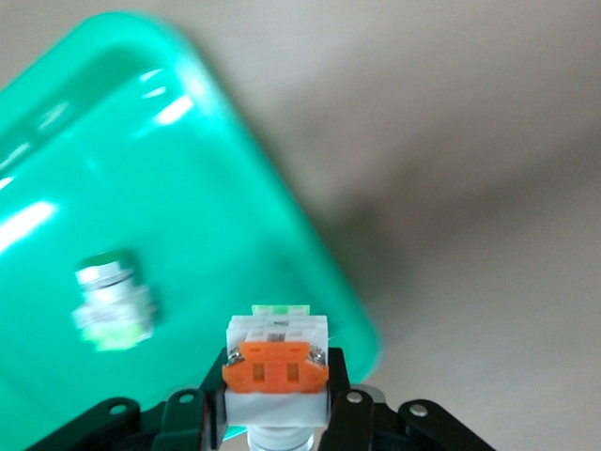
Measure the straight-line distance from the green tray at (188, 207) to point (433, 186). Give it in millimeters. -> 154
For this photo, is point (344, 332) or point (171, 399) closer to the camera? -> point (171, 399)
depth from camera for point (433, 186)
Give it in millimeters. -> 222
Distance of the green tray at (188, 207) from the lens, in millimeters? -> 234
